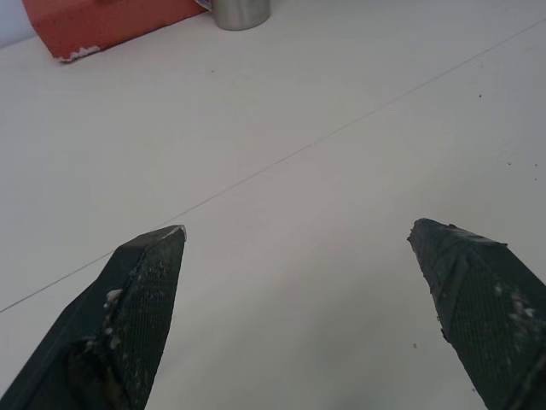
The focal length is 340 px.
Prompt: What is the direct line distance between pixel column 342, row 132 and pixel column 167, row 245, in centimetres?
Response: Around 21.0cm, point to point.

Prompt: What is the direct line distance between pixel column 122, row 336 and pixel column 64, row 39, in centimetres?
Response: Around 43.9cm, point to point.

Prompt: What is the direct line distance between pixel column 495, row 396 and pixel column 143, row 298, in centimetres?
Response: Around 7.4cm, point to point.

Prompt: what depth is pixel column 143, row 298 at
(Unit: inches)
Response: It's about 2.8in away.

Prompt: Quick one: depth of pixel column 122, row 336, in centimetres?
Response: The camera is 6.2cm from pixel column 122, row 336.

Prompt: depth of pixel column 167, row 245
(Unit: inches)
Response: The camera is 3.4in from pixel column 167, row 245.

